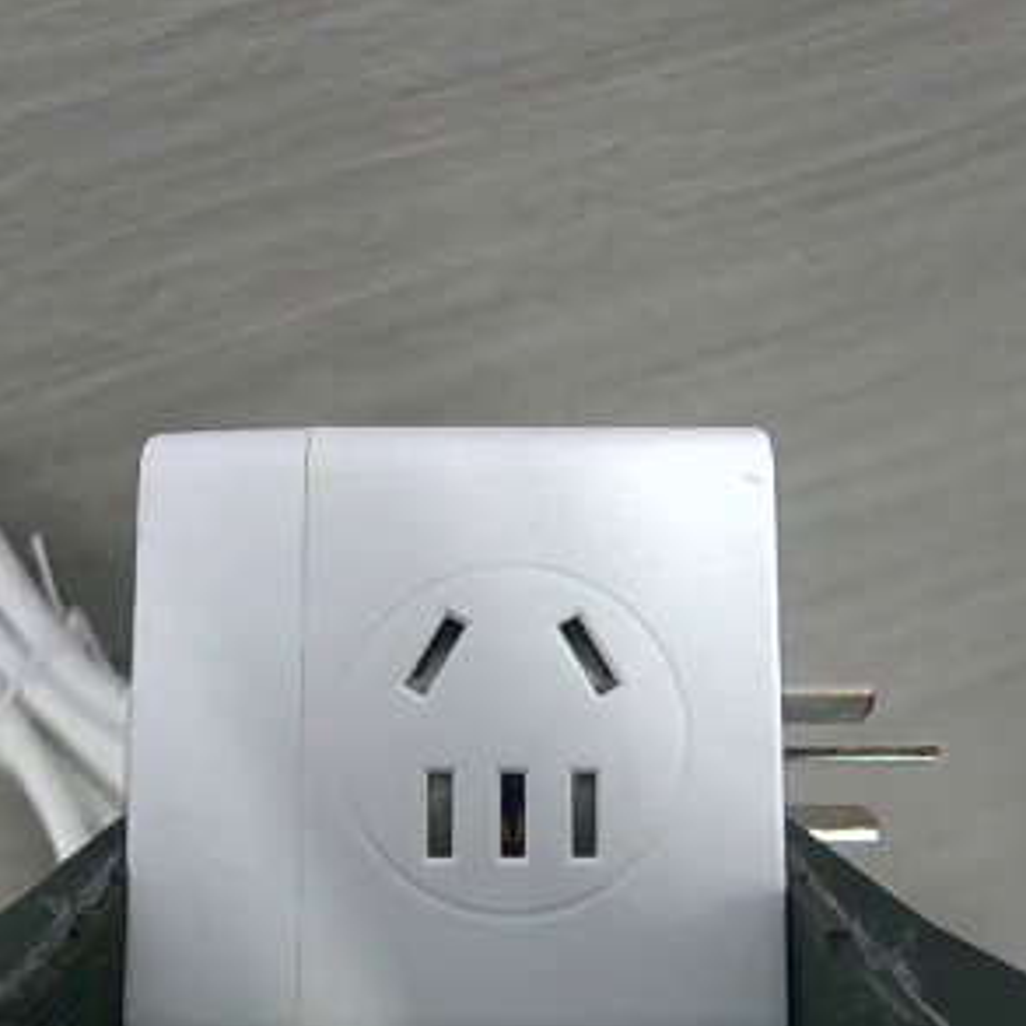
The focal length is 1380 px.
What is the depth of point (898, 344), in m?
0.303
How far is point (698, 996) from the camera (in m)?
0.119
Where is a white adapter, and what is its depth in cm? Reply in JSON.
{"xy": [456, 740], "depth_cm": 12.0}
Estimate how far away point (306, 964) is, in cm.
11.8
